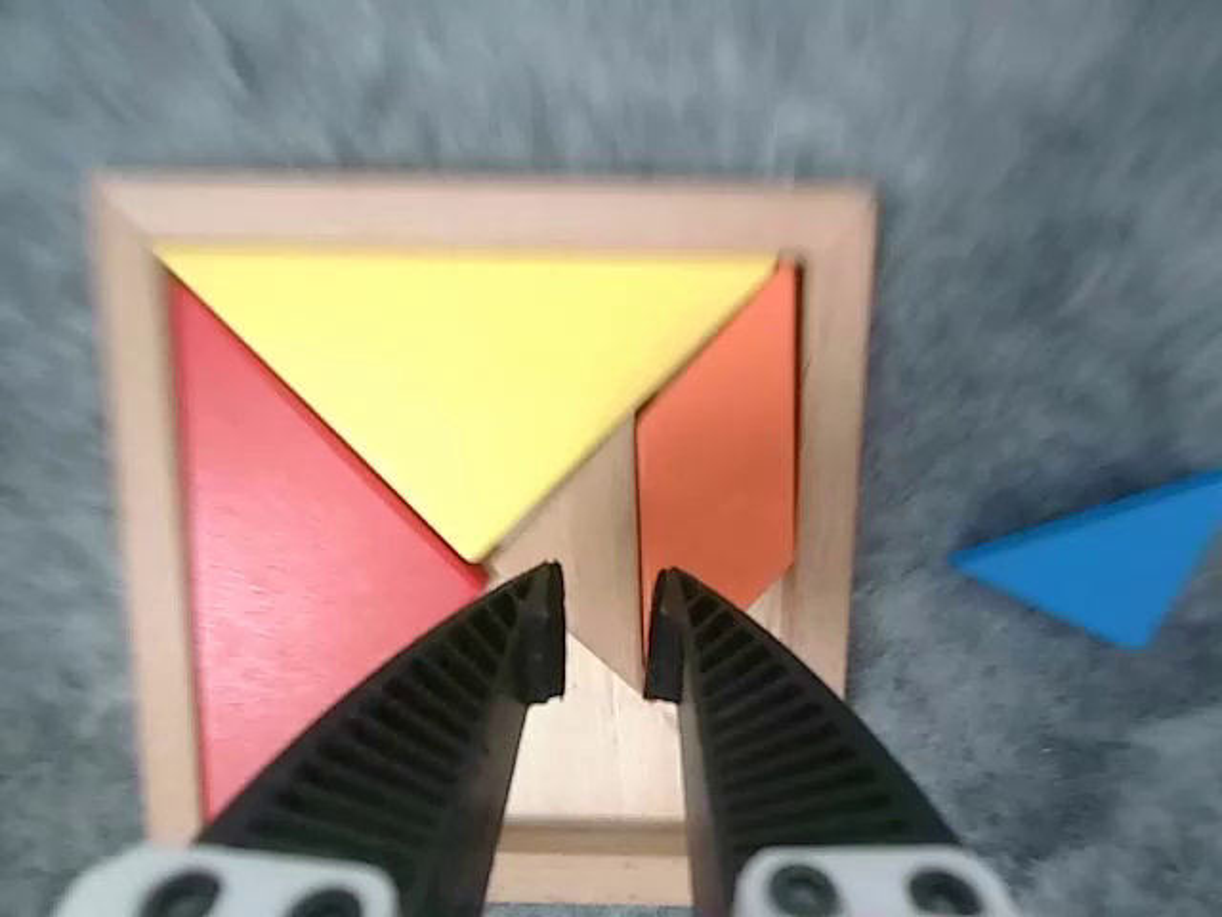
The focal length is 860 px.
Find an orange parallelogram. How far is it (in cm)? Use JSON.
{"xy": [715, 480], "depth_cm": 13.9}
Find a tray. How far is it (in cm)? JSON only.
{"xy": [839, 402], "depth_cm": 13.8}
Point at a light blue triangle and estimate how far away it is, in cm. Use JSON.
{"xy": [1108, 560], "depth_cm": 14.4}
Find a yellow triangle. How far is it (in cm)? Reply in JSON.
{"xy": [468, 371], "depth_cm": 13.7}
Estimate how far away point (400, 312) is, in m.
0.135
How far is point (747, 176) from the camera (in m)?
0.140
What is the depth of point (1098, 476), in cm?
15.0
